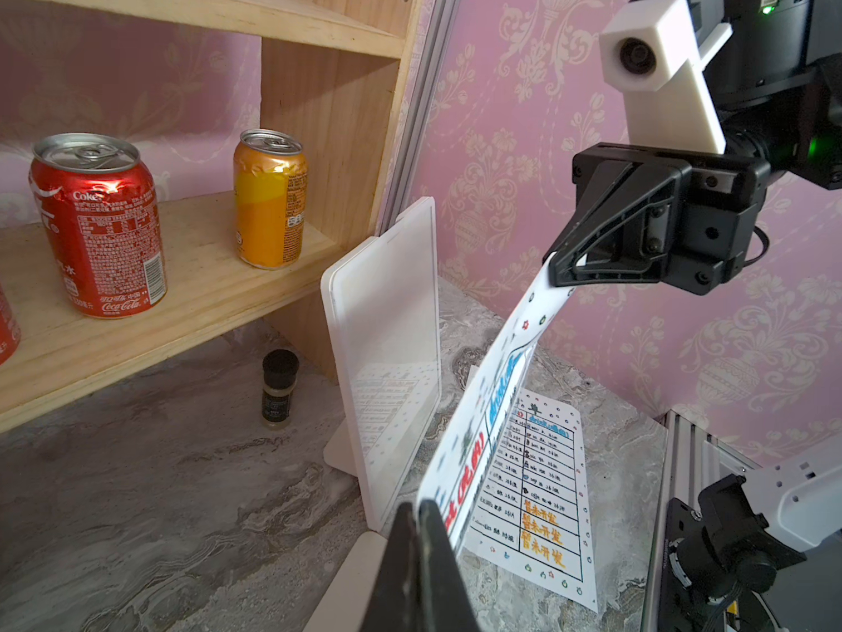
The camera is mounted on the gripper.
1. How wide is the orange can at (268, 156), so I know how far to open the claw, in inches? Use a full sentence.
The span of the orange can at (268, 156) from edge to edge is 2.4 inches.
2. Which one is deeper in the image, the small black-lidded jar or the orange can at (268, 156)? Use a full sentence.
Of the orange can at (268, 156) and the small black-lidded jar, the one farther from the camera is the small black-lidded jar.
